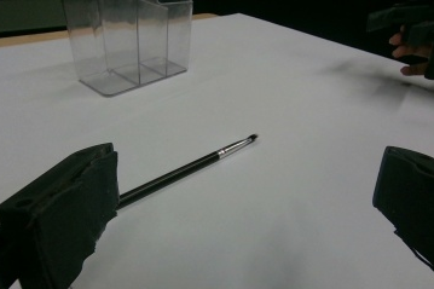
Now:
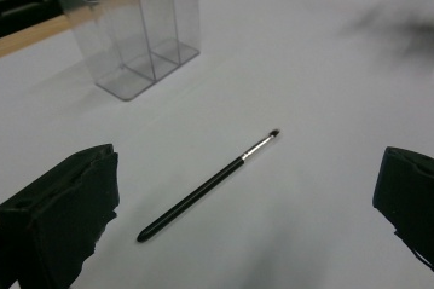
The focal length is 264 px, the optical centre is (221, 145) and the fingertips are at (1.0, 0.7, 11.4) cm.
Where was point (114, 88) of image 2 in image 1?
[97, 86]
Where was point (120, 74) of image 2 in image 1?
[106, 76]
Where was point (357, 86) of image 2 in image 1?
[332, 111]
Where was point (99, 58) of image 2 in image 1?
[89, 62]
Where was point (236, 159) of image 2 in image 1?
[211, 153]
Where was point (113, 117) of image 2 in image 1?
[90, 109]
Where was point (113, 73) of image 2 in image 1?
[99, 74]
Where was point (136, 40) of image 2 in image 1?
[127, 54]
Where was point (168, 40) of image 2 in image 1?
[158, 58]
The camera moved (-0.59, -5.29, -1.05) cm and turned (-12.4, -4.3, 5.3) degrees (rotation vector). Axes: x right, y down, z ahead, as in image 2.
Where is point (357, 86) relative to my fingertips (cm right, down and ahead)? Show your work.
Match in image 1: (332, 111)
Lens distortion: small
Corrected for the turn = (332, 111) rotated by (12.4, 4.3, -5.3) degrees = (357, 35)
Parallax in y = 35 - 86 = -51 px
Pixels from centre = 35 - 145 = -110 px
Depth = (focal length × move down - pixels from centre × move ahead) / parallax = (264 × (-5.29) - (-110) × (-1.05)) / (-51) = (-1396.56 - 115.5) / (-51) = -1512.06 / (-51) = 29.6 cm
Right of the camera ≈ 15.4 cm
Down from the camera ≈ -6.7 cm
From the fingertips = (right, down, depth) - fingertips = (15.4, -6.7, 29.6) - (1.0, 0.7, 11.4) = (14.4, -7.4, 18.2) cm
Between the fingers? no
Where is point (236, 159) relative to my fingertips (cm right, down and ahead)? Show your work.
Match in image 1: (211, 153)
Lens distortion: small
Corrected for the turn = (211, 153) rotated by (12.4, 4.3, -5.3) degrees = (229, 95)
Parallax in y = 95 - 159 = -64 px
Pixels from centre = 95 - 145 = -50 px
Depth = (focal length × move down - pixels from centre × move ahead) / parallax = (264 × (-5.29) - (-50) × (-1.05)) / (-64) = (-1396.56 - 52.5) / (-64) = -1449.06 / (-64) = 22.6 cm
Right of the camera = (x - centre x) × depth / focal length = (236 - 221) × 22.6 / 264 = 1.3 cm
Down from the camera = (y - centre y) × depth / focal length = (159 - 145) × 22.6 / 264 = 1.2 cm
From the fingertips = (right, down, depth) - fingertips = (1.3, 1.2, 22.6) - (1.0, 0.7, 11.4) = (0.3, 0.5, 11.2) cm
Between the fingers? no
